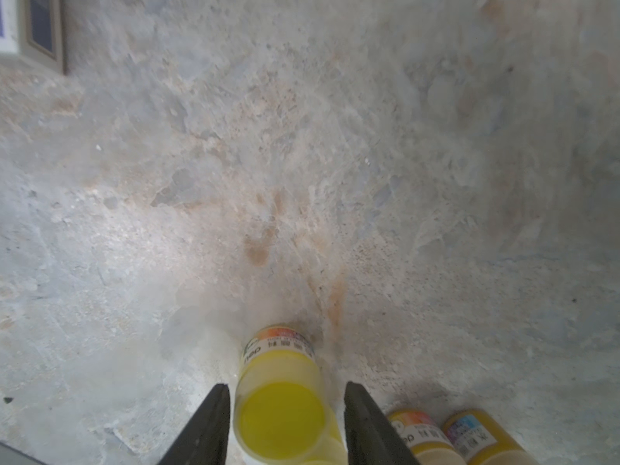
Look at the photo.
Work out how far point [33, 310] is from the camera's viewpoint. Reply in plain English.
I'd estimate 9.6 centimeters.
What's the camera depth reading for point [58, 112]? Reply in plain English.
8.8 centimeters.
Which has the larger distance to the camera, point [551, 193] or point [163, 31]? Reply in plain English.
Point [551, 193] lies farther out.
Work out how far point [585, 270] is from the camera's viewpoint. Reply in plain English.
13.5 centimeters, roughly.
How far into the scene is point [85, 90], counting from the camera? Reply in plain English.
Around 8.9 centimeters.
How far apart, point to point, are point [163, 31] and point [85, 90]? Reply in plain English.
Around 3.4 centimeters, point to point.
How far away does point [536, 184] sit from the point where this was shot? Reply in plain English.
Estimated at 12.4 centimeters.
